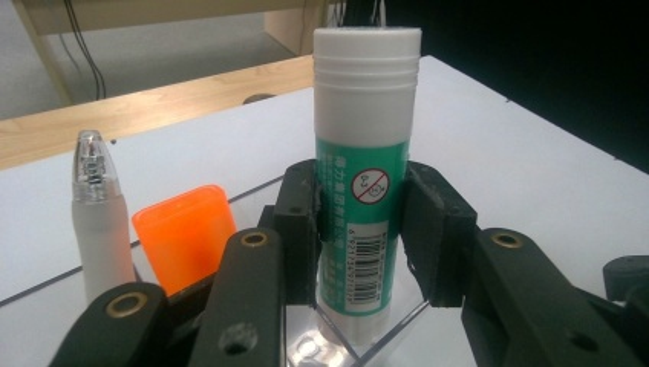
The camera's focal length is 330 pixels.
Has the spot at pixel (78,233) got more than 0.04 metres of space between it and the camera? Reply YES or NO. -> YES.
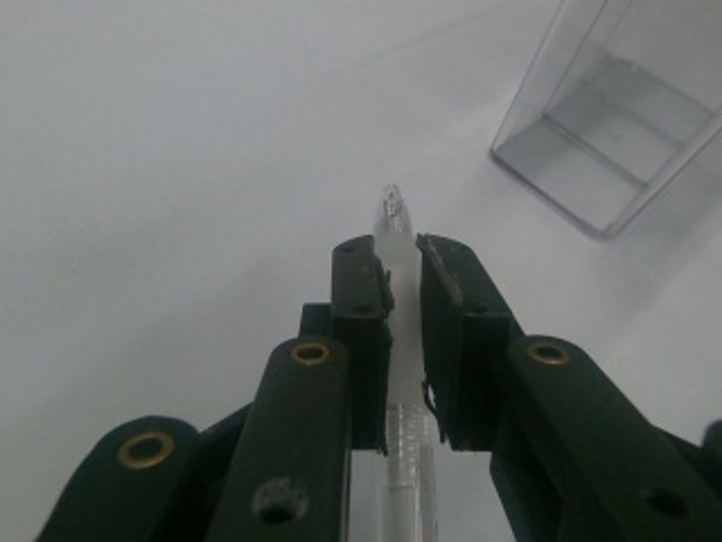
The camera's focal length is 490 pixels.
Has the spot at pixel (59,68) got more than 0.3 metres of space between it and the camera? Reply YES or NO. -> NO.
